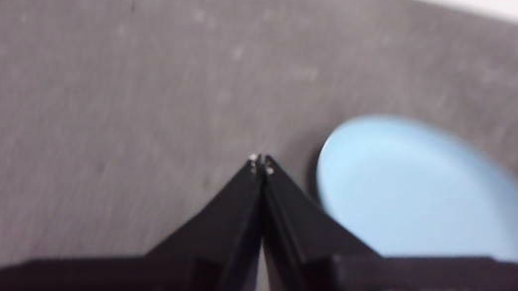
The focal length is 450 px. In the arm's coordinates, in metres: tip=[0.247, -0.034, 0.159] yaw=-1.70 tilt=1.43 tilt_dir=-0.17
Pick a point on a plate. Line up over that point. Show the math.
Plate: at (422, 187)
Spot straight below the gripper: below the image
Error right in the image ≈ 0.183 m
Error up in the image ≈ 0.186 m
Image right, in the arm's axes = (cos(yaw), sin(yaw)) = (cos(-1.70), sin(-1.70)) = (-0.129, -0.992)
Image up, in the arm's axes = (-sin(yaw), cos(yaw)) = (0.992, -0.129)
Move = error right * image right + error up * image up = 0.183 * (-0.129, -0.992) + 0.186 * (0.992, -0.129) = (0.161, -0.206) m
New position = tip + move = (0.247, -0.034) + (0.161, -0.206) = (0.408, -0.240) m
Length of the move = sqrt(0.161^2 + (-0.206)^2) = 0.261 m
Lined up before moving (within 0.02 m)? 0.261 >= 0.02, so no
